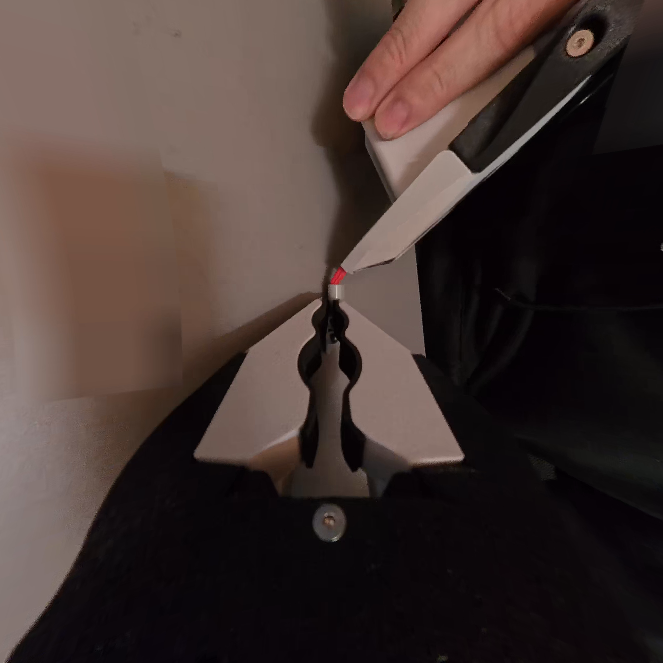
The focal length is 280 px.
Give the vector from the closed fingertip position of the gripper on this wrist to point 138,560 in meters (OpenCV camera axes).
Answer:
(-0.031, 0.052, -0.107)

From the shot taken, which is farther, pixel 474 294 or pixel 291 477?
pixel 474 294

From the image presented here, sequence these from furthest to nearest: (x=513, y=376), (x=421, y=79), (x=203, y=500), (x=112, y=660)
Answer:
(x=513, y=376)
(x=421, y=79)
(x=203, y=500)
(x=112, y=660)

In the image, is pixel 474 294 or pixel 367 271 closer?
pixel 367 271

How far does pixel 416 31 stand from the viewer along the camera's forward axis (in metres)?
0.091

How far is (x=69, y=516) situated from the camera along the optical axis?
0.086m

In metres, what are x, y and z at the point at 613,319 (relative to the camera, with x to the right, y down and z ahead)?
(0.199, -0.008, 0.197)

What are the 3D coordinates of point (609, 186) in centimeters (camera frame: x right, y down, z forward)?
(20.3, -10.6, 20.3)

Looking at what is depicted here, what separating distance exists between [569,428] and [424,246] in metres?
0.190

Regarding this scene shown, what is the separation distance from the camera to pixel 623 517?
0.694 ft

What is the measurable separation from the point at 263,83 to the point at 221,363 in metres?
0.127

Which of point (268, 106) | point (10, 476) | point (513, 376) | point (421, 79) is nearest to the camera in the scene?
point (10, 476)

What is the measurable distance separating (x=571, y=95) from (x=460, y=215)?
19.7cm

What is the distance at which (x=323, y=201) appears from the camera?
153mm

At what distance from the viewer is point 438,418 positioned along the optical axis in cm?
7.4

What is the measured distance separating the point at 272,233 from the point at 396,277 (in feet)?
0.341

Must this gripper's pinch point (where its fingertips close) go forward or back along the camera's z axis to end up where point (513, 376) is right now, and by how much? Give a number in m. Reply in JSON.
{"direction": "forward", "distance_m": 0.087}

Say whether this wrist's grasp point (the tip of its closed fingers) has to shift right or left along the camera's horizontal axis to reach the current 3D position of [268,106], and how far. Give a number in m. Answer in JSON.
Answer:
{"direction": "left", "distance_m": 0.029}

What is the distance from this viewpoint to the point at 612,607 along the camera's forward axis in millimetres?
198

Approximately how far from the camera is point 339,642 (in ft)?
0.124

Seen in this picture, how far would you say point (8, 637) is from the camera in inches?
3.06

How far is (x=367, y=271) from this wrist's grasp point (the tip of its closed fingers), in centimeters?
4.5

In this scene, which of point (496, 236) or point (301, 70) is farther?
point (496, 236)

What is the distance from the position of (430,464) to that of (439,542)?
18 millimetres

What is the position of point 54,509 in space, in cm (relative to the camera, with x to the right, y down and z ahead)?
(-8.3, 5.4, 8.3)

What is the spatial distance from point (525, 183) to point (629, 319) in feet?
0.442

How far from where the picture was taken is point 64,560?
85mm
